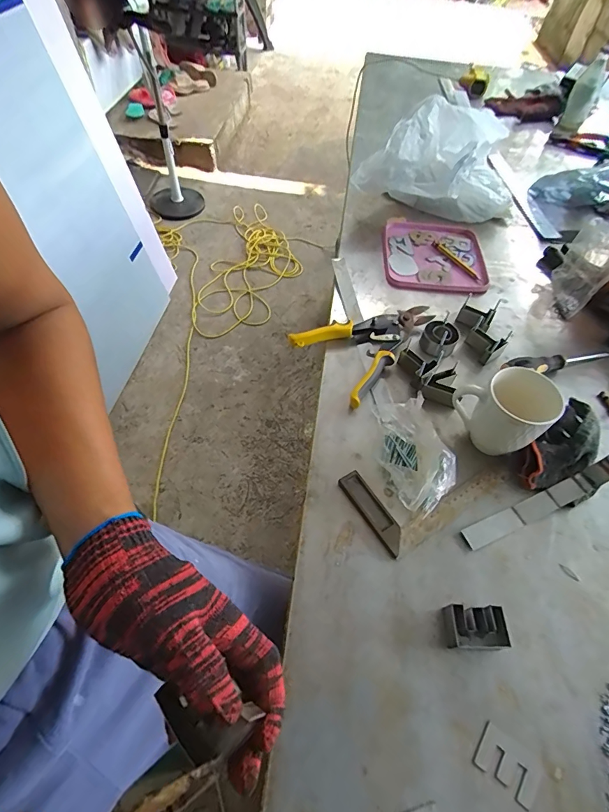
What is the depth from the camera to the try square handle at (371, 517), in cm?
49.4
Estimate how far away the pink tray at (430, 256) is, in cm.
79.3
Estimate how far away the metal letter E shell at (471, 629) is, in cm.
41.9
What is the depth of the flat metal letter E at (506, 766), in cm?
36.8
